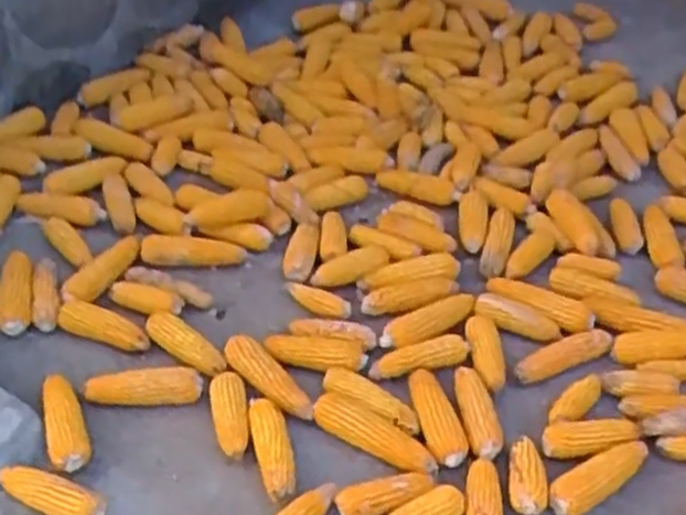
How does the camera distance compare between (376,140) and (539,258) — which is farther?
(376,140)

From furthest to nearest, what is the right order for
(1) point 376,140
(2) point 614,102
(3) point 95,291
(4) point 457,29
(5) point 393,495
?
(2) point 614,102
(4) point 457,29
(1) point 376,140
(3) point 95,291
(5) point 393,495

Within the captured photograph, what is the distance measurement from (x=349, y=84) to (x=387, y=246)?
24.45 inches

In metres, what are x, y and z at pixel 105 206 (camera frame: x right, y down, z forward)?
(-0.512, -0.109, 1.868)

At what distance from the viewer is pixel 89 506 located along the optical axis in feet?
4.312

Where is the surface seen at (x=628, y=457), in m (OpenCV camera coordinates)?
(0.469, 0.328, 1.410)

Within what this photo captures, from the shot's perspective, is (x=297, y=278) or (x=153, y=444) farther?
(x=297, y=278)

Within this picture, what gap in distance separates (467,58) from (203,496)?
145.7 cm

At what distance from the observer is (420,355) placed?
5.150ft

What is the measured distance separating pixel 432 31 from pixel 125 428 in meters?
1.454

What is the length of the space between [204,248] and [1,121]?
2.049ft

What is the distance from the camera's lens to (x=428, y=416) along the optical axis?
1415mm

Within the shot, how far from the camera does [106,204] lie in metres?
1.882

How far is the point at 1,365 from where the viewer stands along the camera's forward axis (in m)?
1.614

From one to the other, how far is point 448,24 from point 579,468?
54.75 inches

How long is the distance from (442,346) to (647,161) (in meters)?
0.998

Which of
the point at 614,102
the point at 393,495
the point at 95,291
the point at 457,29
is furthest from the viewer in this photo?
the point at 614,102

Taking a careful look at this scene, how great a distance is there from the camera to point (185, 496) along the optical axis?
1373 millimetres

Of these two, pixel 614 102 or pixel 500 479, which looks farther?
pixel 614 102

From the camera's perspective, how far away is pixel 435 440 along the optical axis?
1.393m

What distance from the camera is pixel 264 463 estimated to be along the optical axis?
137.5cm

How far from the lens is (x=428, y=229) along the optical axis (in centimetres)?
192.4

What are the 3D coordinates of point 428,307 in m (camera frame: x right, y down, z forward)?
(0.163, 0.095, 1.651)
